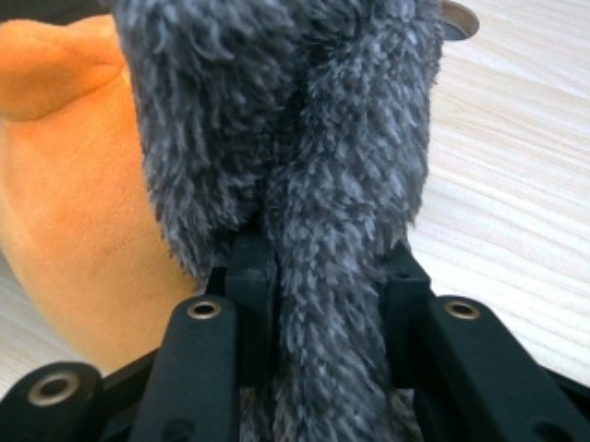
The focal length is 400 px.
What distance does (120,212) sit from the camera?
96 millimetres

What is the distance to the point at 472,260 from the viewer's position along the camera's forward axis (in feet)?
0.696

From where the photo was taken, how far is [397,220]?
80 millimetres

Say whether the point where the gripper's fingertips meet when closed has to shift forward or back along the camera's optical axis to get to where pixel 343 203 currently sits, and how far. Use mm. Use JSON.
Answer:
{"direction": "back", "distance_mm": 35}

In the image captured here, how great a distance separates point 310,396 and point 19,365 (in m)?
0.168

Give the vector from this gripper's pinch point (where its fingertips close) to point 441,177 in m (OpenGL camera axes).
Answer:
(0.082, 0.032, -0.124)

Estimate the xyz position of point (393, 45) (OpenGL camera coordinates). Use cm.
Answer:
(1.9, 3.5, -8.0)

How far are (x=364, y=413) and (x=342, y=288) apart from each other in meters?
0.022

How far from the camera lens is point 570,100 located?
0.272 metres

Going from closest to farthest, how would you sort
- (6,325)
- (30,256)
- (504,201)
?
(30,256) → (6,325) → (504,201)

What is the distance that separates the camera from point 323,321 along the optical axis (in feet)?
0.242

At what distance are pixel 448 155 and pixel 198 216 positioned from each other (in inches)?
7.79

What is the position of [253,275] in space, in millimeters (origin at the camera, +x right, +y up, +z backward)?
(-8, -10, -73)

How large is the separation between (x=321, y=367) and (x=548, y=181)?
22.5 cm

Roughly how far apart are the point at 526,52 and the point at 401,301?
0.295m

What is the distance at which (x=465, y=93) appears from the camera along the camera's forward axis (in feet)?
0.889

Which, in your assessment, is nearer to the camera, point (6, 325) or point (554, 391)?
point (554, 391)

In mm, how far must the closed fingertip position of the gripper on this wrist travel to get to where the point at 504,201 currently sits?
165

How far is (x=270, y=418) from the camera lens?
7.7 cm

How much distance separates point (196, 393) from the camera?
0.170 ft

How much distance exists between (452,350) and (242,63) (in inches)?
2.31

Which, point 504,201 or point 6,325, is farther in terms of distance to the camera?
point 504,201

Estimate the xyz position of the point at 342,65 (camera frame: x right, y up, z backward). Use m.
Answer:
(0.009, 0.031, -0.080)

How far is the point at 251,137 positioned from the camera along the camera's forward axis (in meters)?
0.081

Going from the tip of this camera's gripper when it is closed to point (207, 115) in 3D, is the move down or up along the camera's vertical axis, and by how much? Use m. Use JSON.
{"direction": "up", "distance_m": 0.026}

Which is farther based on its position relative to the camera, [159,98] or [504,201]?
[504,201]

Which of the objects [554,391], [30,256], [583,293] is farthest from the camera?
[583,293]
